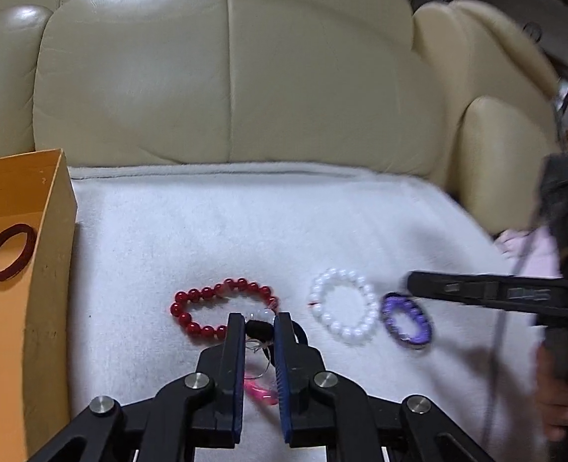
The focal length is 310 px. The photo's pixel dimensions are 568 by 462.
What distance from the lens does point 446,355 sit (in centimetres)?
22.6

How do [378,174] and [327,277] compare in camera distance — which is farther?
[378,174]

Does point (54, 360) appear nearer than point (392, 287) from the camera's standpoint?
Yes

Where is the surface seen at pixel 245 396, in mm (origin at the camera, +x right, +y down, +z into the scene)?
(-21, 98, 160)

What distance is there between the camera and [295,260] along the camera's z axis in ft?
0.84

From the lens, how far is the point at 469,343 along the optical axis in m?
0.24

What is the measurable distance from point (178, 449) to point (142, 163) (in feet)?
1.02

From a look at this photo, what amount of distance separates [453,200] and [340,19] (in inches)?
18.68

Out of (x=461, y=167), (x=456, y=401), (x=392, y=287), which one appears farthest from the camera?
(x=461, y=167)

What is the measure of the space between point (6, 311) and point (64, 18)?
364 mm

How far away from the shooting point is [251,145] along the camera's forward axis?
34.3cm

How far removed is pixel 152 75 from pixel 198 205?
16.0 cm

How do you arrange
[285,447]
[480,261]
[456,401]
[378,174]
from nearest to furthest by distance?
[285,447], [456,401], [480,261], [378,174]

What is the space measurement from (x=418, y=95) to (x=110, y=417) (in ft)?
1.93

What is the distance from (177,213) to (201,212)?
23 mm

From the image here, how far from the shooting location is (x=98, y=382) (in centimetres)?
13.8

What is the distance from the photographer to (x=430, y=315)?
25.7 centimetres

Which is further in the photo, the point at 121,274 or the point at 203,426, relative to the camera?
the point at 121,274

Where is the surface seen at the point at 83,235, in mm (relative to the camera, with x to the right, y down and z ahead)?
(-165, 3, 214)

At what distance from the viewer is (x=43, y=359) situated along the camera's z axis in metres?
0.11

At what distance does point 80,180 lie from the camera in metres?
0.27

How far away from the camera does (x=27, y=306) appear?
3.96 inches

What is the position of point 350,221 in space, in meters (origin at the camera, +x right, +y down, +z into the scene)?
(0.072, -0.011, 0.327)
